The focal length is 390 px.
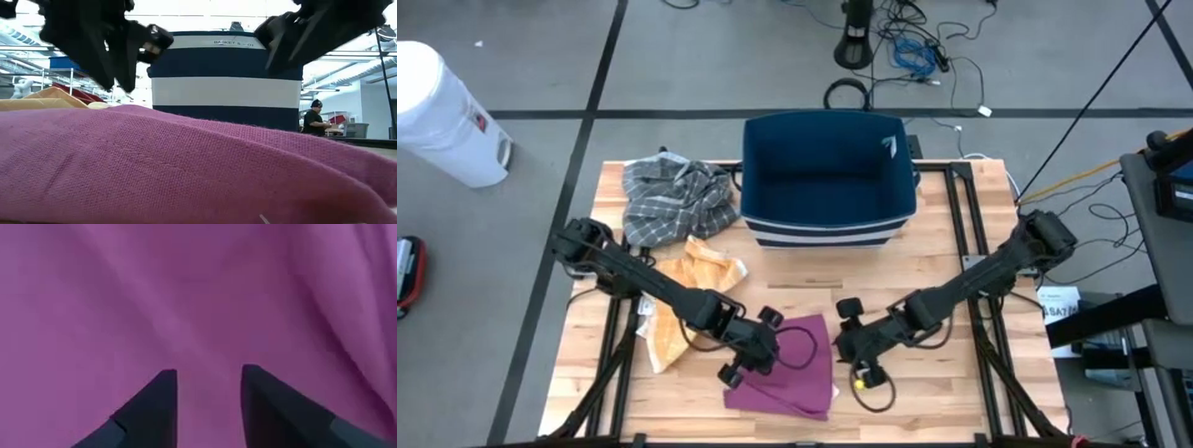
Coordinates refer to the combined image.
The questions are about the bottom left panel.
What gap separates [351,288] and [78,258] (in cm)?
12.6

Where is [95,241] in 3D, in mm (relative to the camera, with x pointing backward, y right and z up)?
(-182, -49, 45)

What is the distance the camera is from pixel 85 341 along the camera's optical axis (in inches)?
7.01

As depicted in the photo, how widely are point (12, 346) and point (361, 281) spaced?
16.2cm

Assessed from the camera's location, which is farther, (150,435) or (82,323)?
(82,323)

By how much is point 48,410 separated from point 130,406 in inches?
4.35

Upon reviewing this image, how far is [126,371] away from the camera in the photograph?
177 millimetres

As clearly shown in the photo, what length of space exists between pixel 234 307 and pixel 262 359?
2.7cm

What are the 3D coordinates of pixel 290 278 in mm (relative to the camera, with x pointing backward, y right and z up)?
(-183, 42, 27)

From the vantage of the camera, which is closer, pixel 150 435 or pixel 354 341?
pixel 150 435

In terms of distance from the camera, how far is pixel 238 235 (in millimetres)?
179

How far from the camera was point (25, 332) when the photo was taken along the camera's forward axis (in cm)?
17.7

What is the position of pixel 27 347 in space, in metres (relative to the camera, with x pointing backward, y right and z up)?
(-0.177, -0.080, -0.005)

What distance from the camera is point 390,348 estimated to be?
0.178m

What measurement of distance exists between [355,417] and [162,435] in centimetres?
13.2

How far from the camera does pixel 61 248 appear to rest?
18.2cm

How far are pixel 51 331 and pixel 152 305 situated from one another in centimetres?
4.9

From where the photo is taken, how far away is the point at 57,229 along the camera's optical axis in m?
0.183

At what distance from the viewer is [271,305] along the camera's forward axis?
0.600 ft

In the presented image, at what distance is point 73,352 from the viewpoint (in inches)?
6.98
